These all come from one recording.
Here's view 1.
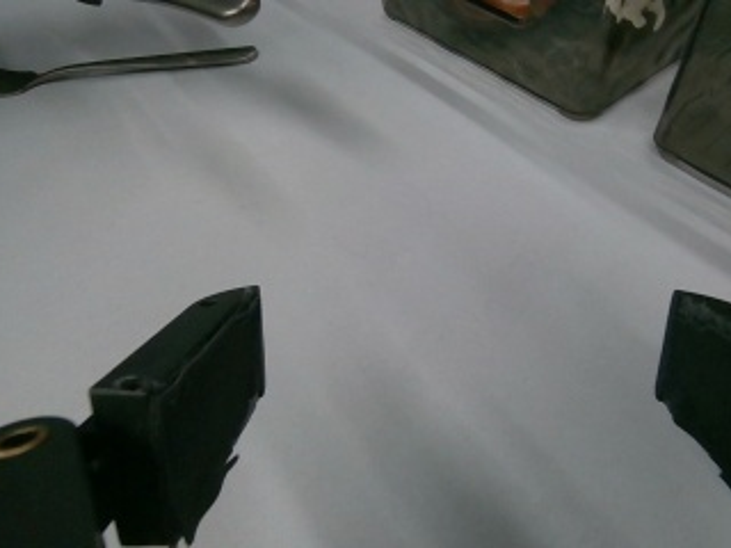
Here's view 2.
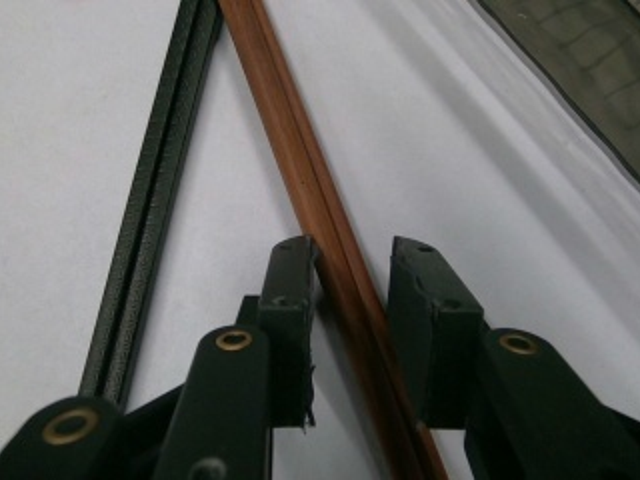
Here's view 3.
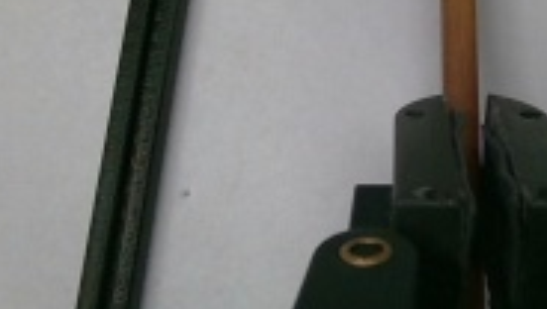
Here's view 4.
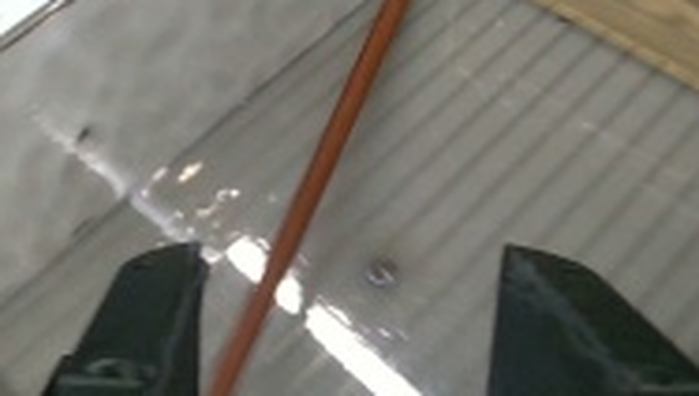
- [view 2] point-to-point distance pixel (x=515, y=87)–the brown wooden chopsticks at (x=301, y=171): 3.0 inches
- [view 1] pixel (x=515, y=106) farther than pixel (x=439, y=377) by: 2.6 inches
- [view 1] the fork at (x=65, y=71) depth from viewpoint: 11.9 inches
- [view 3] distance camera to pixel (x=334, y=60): 5.2 inches
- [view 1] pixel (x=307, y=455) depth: 5.7 inches
